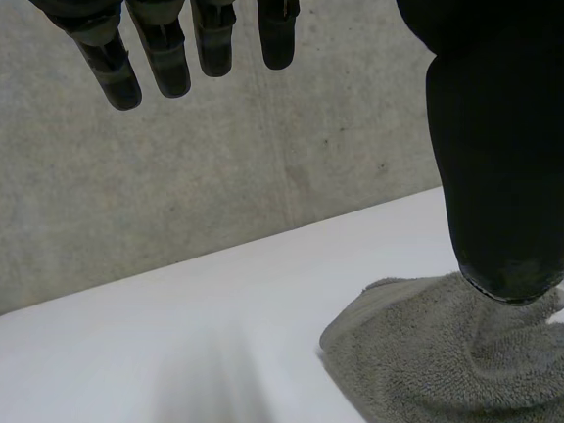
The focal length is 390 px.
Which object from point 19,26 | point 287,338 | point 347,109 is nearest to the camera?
point 287,338

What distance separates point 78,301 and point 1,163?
9.82 inches

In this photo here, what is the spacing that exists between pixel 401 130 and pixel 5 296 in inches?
30.89

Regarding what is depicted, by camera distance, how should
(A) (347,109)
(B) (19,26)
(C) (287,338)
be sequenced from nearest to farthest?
(C) (287,338)
(B) (19,26)
(A) (347,109)

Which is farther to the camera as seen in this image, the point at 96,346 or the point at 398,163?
the point at 398,163

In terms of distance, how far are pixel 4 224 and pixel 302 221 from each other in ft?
1.670

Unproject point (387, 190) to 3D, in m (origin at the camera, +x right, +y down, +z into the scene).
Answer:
(0.222, -0.044, 0.803)

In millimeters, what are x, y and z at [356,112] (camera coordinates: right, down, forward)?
(145, -193, 741)

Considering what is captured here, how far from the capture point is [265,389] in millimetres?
372

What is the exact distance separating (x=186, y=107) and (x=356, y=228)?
1.208ft

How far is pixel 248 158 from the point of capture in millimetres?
708

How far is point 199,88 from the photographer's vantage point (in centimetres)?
65.6

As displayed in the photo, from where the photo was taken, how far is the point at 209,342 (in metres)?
0.464

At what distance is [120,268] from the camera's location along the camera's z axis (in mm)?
695

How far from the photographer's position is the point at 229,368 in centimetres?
41.1

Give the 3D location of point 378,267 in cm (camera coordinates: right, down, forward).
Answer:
(14.1, 8.2, 55.6)

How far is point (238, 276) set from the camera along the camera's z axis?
61.4 centimetres

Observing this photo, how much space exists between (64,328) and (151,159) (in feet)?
0.967

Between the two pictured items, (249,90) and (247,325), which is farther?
(249,90)

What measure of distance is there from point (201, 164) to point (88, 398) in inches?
15.78

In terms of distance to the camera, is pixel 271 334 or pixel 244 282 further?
pixel 244 282

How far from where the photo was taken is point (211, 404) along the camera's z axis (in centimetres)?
36.6

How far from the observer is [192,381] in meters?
0.403
